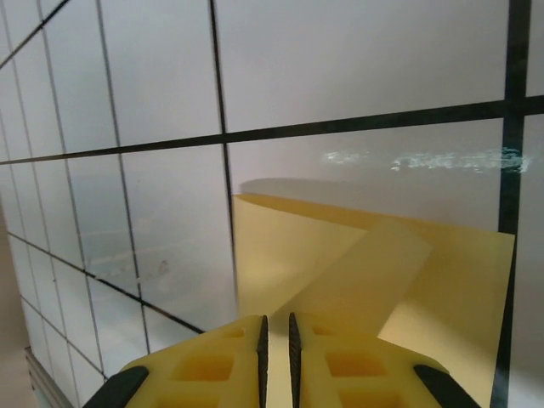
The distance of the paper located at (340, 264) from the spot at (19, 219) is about 47.0 cm.
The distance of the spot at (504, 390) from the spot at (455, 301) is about 2.5 cm.
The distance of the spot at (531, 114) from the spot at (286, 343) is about 11.0 cm.
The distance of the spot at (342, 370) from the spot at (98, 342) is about 30.4 cm.
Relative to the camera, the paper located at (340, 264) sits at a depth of 11.2 cm.
